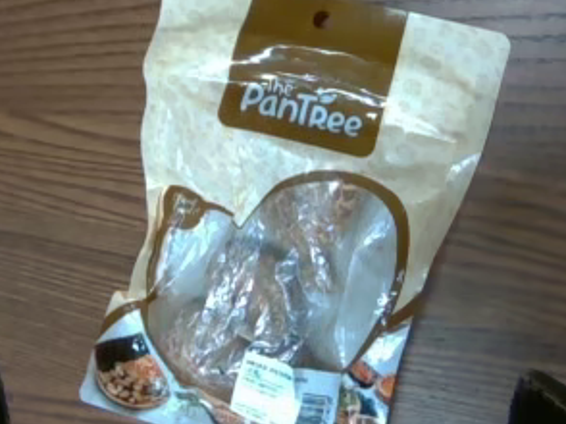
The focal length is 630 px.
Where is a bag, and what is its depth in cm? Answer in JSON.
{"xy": [322, 106], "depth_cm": 27.1}
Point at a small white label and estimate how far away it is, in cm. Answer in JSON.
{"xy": [283, 397], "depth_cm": 29.3}
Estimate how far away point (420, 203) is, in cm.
27.1
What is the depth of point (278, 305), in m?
0.293
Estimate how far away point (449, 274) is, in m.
0.284
